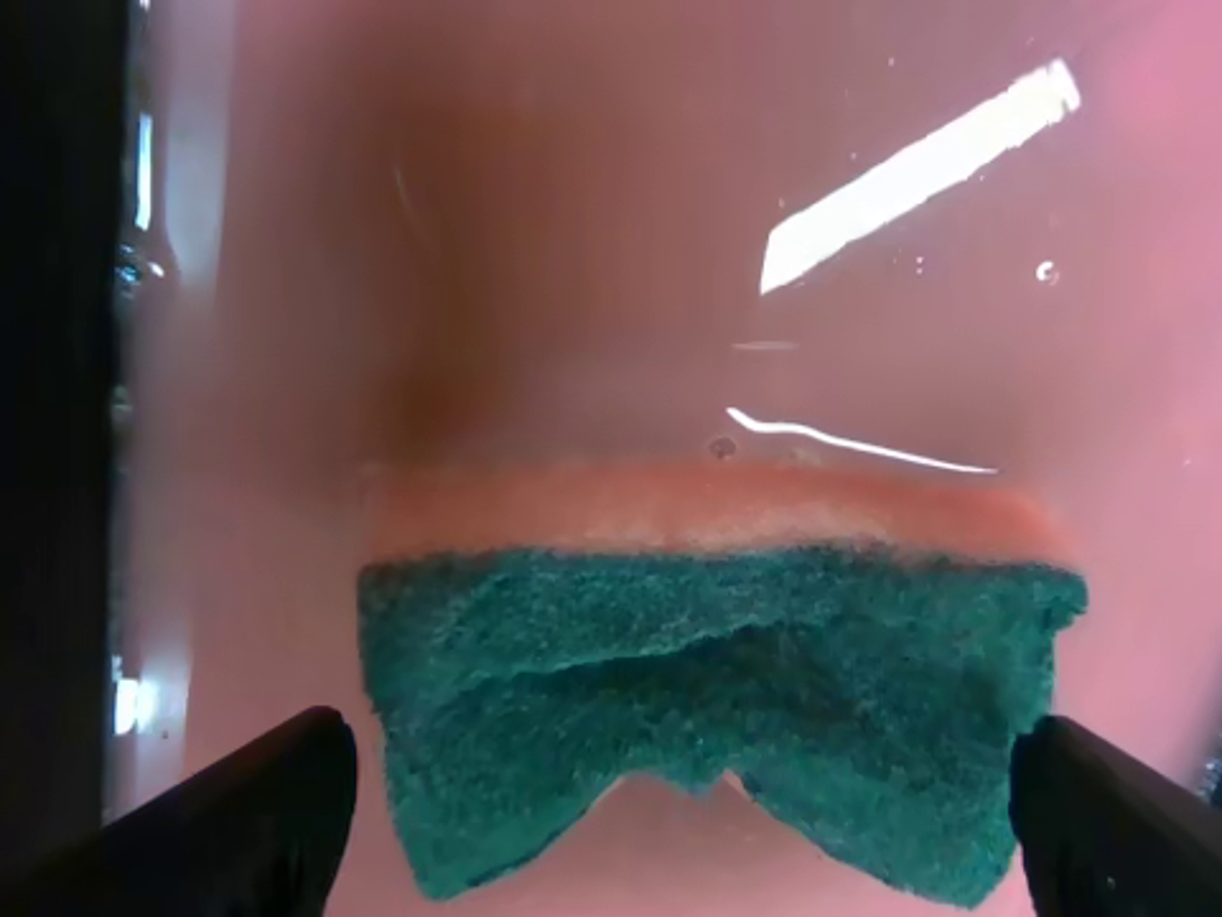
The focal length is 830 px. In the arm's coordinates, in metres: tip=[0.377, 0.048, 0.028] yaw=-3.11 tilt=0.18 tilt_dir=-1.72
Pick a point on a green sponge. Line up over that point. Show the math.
Green sponge: pixel (721, 701)
Going straight down, the gripper lands at: (676, 723)
Error right in the picture ≈ 0.006 m
Error up in the picture ≈ 0.003 m
Picture right, in the arm's axes = (cos(yaw), sin(yaw)) = (cos(-3.11), sin(-3.11)) = (-1.000, -0.032)
Picture up, in the arm's axes = (-sin(yaw), cos(yaw)) = (0.032, -1.000)
Move = error right × picture right + error up × picture up = 0.006 × (-1.000, -0.032) + 0.003 × (0.032, -1.000) = (-0.006, -0.003) m
New position = tip + move = (0.377, 0.048) + (-0.006, -0.003) = (0.371, 0.045) m
Distance to move = √((-0.006)² + (-0.003)²) = 0.007 m
Lined up to begin with (within 0.02 m)? 0.007 < 0.02, so yes
